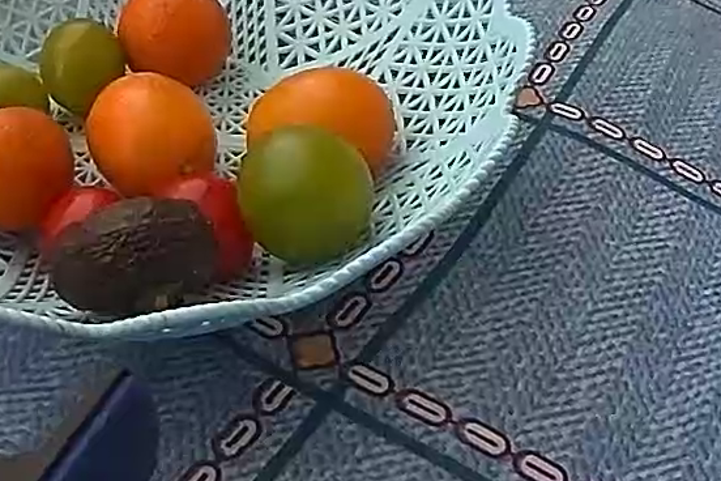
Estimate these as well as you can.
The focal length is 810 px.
Would a coin placed midway between the green tomato @ column 301, row 178 and the dark brown wrinkled fruit @ column 141, row 255 be on the right of the dark brown wrinkled fruit @ column 141, row 255 in the photo?
=> yes
If the photo were rotated 90 degrees counterclockwise, would the dark brown wrinkled fruit @ column 141, row 255 appear below or above the green tomato @ column 301, row 178?
=> below
